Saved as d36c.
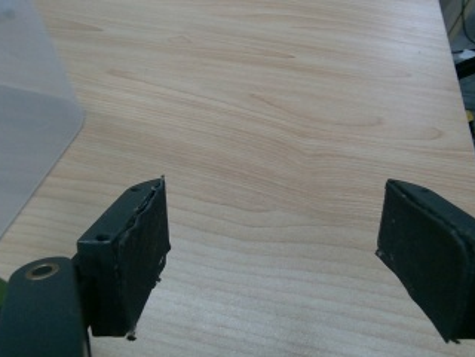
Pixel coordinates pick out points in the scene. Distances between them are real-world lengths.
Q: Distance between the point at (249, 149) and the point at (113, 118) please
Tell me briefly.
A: 0.101m or so.
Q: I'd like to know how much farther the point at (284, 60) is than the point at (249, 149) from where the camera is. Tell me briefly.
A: Close to 0.057m.
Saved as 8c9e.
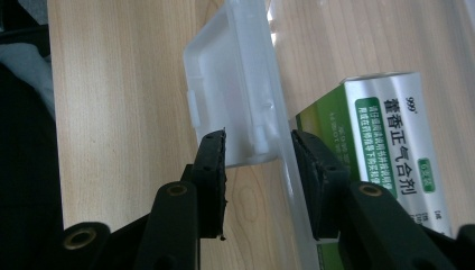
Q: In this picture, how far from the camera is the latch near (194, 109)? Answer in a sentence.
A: Its depth is about 0.135m.
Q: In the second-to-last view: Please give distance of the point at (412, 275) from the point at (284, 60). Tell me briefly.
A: 0.226m or so.
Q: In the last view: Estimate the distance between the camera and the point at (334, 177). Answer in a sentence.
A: It's 0.068m away.
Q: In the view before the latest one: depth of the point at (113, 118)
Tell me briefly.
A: Close to 0.231m.
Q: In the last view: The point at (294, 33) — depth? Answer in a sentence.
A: The camera is 0.190m from the point at (294, 33).
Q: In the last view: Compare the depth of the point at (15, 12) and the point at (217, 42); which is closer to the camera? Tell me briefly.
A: The point at (217, 42), it seems.
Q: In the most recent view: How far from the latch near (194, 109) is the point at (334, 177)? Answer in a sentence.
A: It comes to 0.089m.
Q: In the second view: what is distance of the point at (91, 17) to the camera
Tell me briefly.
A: 0.188m or so.
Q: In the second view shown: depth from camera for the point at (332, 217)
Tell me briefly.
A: Close to 0.072m.
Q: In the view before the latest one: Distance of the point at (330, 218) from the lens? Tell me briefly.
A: Roughly 0.185m from the viewpoint.
